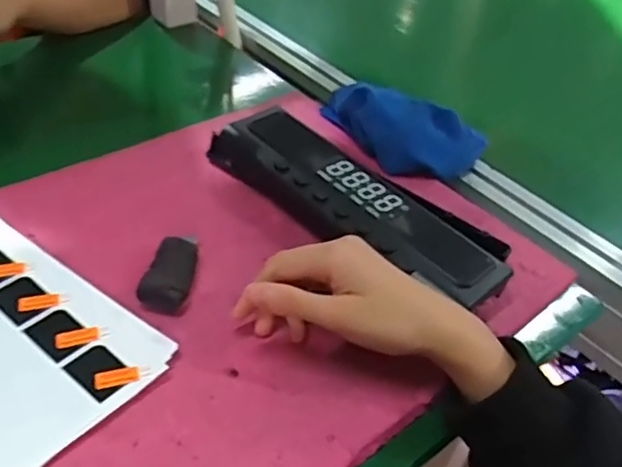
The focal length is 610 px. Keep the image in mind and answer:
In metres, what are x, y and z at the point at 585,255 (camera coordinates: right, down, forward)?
(0.218, 0.018, 0.478)

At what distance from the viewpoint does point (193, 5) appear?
2.391 feet

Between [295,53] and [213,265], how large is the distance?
13.81 inches

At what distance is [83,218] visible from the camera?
44.8cm

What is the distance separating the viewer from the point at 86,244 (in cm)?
43.0

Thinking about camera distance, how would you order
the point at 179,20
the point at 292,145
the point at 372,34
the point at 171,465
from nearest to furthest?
the point at 171,465
the point at 292,145
the point at 179,20
the point at 372,34

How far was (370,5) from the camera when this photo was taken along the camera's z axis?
1.92m

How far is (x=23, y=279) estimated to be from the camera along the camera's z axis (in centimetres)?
39.0

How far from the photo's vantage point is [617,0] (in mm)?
881

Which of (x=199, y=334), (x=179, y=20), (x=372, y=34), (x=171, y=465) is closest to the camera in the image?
(x=171, y=465)

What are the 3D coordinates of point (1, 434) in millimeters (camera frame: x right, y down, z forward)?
(-159, 103, 315)

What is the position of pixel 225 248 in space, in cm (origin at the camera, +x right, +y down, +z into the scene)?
(-6.1, 1.1, 43.7)

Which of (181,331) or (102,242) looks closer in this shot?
(181,331)

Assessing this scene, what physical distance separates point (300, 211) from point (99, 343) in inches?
6.77

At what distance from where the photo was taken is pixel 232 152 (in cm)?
49.1

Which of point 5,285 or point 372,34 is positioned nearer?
point 5,285

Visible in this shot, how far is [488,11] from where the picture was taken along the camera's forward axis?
1.22m

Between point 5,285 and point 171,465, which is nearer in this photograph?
point 171,465

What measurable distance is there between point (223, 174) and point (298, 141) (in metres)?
0.07

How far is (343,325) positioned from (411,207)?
0.14 metres

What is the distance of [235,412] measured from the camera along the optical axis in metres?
0.34

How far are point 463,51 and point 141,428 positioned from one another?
1229mm

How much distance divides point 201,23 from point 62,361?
0.51m
